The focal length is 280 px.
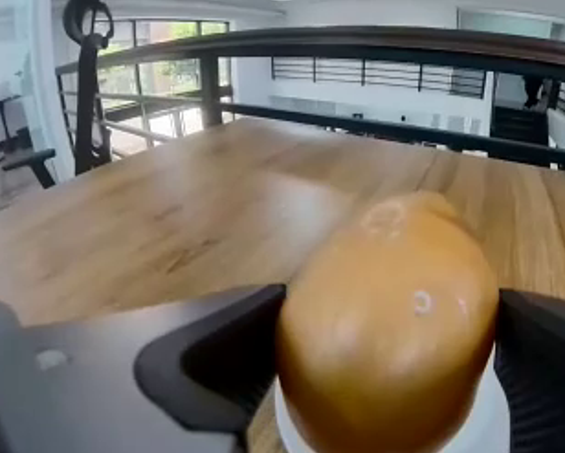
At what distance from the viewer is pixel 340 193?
351 millimetres

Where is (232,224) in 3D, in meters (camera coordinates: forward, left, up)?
(0.323, 0.055, 0.001)

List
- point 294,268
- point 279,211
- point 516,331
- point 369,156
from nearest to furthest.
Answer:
point 516,331 → point 294,268 → point 279,211 → point 369,156

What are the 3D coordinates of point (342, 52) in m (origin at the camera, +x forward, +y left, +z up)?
(0.554, -0.116, 0.403)

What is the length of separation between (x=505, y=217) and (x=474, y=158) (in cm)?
19.2

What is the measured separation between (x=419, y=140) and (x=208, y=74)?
75.1 centimetres

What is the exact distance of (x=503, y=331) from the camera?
0.067 metres

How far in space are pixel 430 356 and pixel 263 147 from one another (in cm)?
49.4

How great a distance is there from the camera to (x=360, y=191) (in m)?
0.349

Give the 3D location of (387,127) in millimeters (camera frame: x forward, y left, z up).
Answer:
(564, -230, 221)

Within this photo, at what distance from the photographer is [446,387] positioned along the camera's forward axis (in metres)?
0.064

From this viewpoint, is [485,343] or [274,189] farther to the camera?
[274,189]

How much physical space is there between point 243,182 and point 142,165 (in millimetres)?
214

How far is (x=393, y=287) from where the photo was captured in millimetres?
70

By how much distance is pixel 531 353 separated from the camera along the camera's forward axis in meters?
0.054

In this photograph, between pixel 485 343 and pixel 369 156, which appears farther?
pixel 369 156

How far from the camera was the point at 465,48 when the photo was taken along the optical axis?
374 millimetres

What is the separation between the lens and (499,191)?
11.63 inches

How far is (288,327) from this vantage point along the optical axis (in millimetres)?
83

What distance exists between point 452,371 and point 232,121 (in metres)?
0.717

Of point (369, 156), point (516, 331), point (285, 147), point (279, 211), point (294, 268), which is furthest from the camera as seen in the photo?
point (285, 147)

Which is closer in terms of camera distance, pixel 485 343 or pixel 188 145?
pixel 485 343

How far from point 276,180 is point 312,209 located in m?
0.098
